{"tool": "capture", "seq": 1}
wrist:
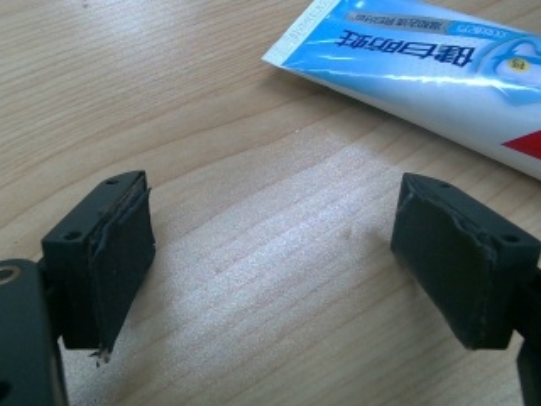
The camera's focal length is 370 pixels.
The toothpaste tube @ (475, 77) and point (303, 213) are 64mm apart.
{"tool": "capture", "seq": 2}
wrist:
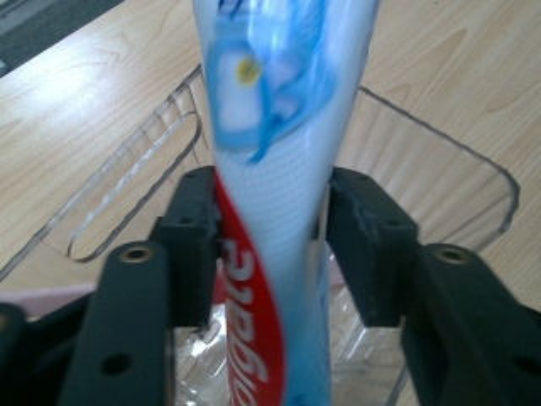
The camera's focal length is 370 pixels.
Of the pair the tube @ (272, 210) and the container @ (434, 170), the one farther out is the container.
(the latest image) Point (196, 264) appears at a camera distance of 75mm.
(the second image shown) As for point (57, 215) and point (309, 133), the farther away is point (57, 215).
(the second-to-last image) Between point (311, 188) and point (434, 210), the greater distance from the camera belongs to point (311, 188).
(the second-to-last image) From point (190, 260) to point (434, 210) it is 64mm.
